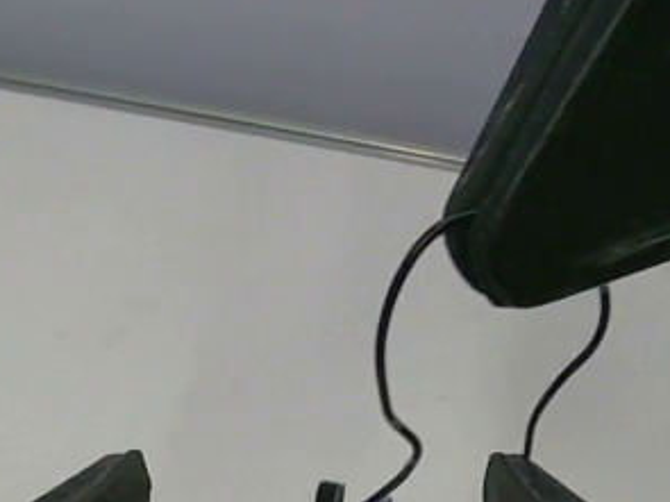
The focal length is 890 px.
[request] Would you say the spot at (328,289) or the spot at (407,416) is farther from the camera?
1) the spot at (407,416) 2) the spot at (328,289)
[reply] 2
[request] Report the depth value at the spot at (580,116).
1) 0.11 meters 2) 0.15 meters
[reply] 1
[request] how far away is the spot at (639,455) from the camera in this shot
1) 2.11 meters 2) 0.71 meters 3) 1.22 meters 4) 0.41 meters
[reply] 4
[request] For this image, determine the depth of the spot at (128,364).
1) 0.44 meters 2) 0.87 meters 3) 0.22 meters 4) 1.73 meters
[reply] 1
